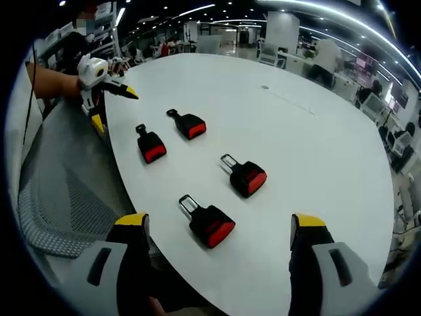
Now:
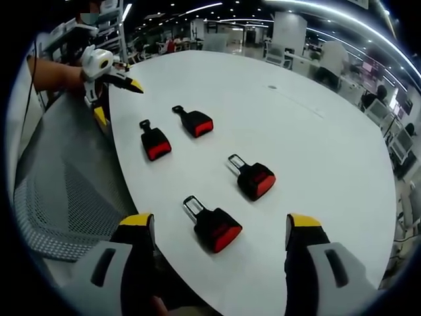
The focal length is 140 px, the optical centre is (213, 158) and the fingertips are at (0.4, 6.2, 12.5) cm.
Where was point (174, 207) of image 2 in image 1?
[170, 205]
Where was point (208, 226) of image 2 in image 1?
[202, 223]
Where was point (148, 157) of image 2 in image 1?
[145, 159]
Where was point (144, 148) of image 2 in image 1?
[140, 151]
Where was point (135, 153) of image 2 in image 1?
[132, 157]
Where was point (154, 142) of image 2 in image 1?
[150, 145]
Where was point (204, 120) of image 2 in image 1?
[198, 123]
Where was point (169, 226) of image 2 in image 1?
[166, 223]
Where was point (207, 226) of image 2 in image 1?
[201, 223]
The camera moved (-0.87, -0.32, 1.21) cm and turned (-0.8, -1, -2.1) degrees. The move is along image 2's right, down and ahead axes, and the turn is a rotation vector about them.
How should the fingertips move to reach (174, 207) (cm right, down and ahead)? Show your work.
In image 1: (170, 205)
Lens distortion: small
Without the rotation = (170, 205) rotated by (0.8, 1, 2.1) degrees = (171, 201)
Disparity in y = 201 - 207 = -6 px, too small to triangulate
Depth ~ 20.6 cm
Right of the camera ~ -6.2 cm
Down from the camera ~ 7.6 cm
Offset = (right, down, depth) - fingertips = (-6.2, 7.6, 20.6) - (0.4, 6.2, 12.5) = (-6.6, 1.4, 8.1) cm
Between the fingers? no
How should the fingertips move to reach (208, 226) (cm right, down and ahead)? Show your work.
In image 1: (202, 223)
Lens distortion: small
Without the rotation = (202, 223) rotated by (0.8, 1, 2.1) degrees = (202, 220)
Disparity in x = 202 - 208 = -6 px, too small to triangulate
Depth ~ 16.8 cm
Right of the camera ~ -0.8 cm
Down from the camera ~ 8.9 cm
Offset = (right, down, depth) - fingertips = (-0.8, 8.9, 16.8) - (0.4, 6.2, 12.5) = (-1.2, 2.7, 4.3) cm
Between the fingers? no
